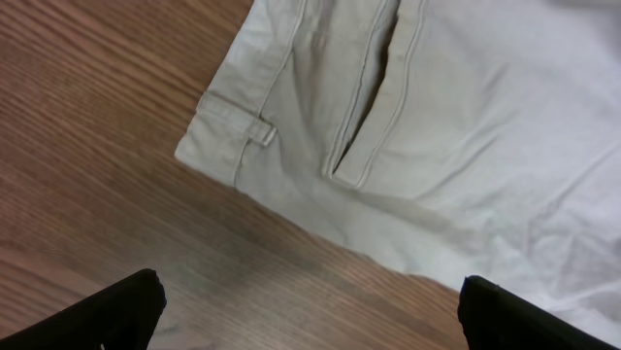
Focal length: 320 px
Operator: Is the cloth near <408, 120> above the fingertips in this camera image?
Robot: Yes.
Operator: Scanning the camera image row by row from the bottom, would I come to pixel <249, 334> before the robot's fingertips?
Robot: Yes.
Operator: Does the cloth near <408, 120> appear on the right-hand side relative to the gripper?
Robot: Yes.
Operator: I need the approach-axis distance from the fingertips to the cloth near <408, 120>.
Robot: About 151 mm.
